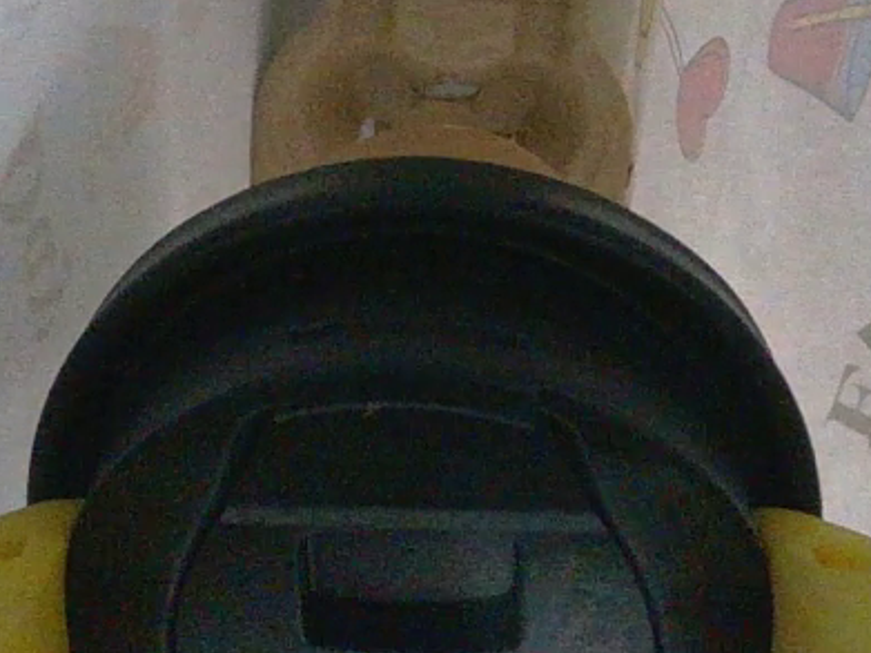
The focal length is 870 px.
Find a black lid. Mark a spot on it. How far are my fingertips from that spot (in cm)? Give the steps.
Where the fingertips would meet: pixel (417, 562), depth ≈ 9.3 cm
Black lid: pixel (422, 435), depth ≈ 7.1 cm
Forward = object depth - fingertip depth = 7.1 - 9.3 = -2.2 cm
Right of the fingertips ≈ 0.0 cm
Down from the fingertips ≈ -1.9 cm
Distance = sqrt(forward^2 + right^2 + down^2) = sqrt((-2.2)^2 + 0.0^2 + (-1.9)^2) = 2.9 cm
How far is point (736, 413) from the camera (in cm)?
8.9
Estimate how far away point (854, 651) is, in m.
0.067
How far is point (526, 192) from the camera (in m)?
0.083
